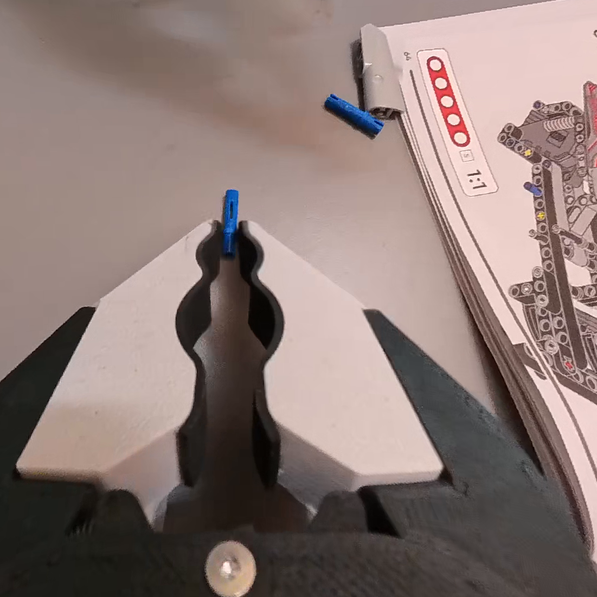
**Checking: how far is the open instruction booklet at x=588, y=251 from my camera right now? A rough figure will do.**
The photo places the open instruction booklet at x=588, y=251 at a depth of 170 mm.

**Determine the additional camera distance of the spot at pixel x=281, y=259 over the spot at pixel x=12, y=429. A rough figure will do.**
Along the optical axis, the spot at pixel x=281, y=259 is offset behind the spot at pixel x=12, y=429 by 46 mm.

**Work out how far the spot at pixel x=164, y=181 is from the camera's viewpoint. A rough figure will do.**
The spot at pixel x=164, y=181 is at a depth of 151 mm.

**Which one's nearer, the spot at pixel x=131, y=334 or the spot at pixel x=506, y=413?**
Of the spot at pixel x=506, y=413 and the spot at pixel x=131, y=334, the one nearer the lens is the spot at pixel x=131, y=334.

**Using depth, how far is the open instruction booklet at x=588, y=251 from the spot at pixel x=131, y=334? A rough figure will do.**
A straight line from the open instruction booklet at x=588, y=251 to the spot at pixel x=131, y=334 would be 159 mm long.

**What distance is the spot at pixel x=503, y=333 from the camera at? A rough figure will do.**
In camera coordinates, the spot at pixel x=503, y=333 has a depth of 153 mm.

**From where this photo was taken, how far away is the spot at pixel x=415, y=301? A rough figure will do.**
In this image, the depth of the spot at pixel x=415, y=301 is roughly 161 mm.

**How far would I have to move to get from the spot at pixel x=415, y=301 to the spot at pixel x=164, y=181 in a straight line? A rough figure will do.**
distance from the spot at pixel x=415, y=301 to the spot at pixel x=164, y=181 is roughly 99 mm

